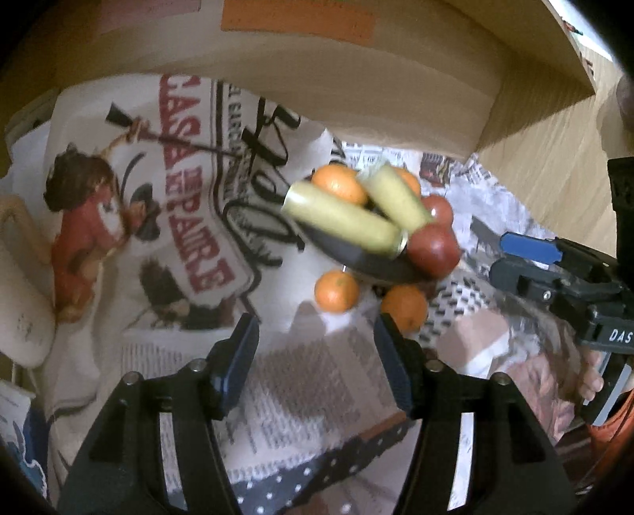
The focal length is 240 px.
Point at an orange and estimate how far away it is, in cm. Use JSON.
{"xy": [335, 288], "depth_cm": 17.3}
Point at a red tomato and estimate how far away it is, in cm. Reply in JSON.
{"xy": [434, 251], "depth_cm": 18.2}
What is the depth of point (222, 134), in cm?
19.6
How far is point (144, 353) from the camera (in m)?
0.123
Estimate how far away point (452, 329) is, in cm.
18.7
